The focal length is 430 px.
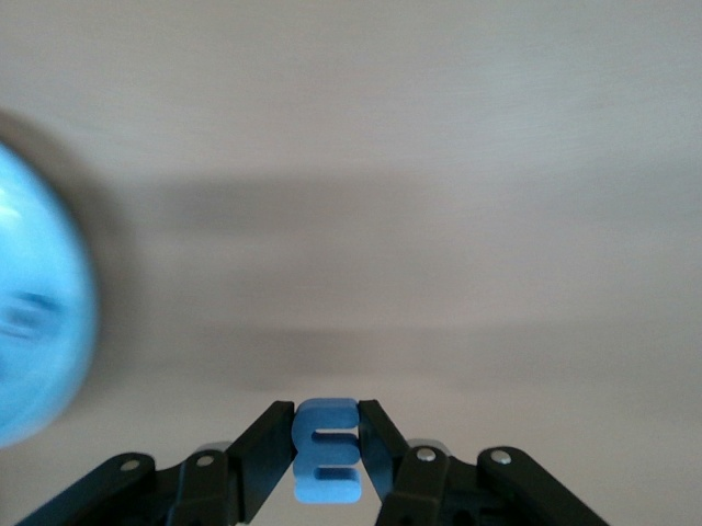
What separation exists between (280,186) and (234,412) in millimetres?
141

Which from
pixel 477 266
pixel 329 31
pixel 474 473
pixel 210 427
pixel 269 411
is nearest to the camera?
pixel 474 473

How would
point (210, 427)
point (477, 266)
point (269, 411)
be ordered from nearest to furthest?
point (269, 411), point (477, 266), point (210, 427)

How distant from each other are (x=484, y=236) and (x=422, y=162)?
0.167 feet

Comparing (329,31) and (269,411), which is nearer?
(269,411)

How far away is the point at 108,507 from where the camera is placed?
94 mm

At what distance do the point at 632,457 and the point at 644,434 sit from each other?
0.017 meters

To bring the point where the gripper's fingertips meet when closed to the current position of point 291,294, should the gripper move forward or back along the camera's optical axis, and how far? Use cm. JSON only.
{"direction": "forward", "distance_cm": 7.6}

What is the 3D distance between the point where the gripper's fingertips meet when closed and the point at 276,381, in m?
0.096

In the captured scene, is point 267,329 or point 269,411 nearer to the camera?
point 269,411

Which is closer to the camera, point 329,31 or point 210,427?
point 329,31

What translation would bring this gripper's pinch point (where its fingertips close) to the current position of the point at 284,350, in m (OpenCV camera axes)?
(-0.029, -0.010, 0.084)

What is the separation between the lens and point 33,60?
0.218 meters

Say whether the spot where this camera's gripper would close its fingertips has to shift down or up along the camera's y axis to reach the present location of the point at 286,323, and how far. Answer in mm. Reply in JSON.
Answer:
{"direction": "up", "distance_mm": 26}

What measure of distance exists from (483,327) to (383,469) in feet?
0.460

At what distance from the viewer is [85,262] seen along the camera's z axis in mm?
242

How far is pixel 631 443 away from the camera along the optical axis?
9.80 inches

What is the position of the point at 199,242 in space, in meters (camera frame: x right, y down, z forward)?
(-0.086, -0.012, 0.236)

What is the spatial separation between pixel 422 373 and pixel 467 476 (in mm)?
142

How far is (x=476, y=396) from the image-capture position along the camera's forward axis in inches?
9.75

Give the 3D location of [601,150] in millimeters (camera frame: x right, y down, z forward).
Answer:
(125, -57, 211)

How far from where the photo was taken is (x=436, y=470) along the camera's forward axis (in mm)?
107

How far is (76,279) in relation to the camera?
23.5 centimetres

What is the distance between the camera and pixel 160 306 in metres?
0.246

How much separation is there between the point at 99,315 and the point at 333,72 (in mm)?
193

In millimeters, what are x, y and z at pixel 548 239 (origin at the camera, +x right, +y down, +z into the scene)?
(103, -13, 224)

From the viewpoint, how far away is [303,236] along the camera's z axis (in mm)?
231
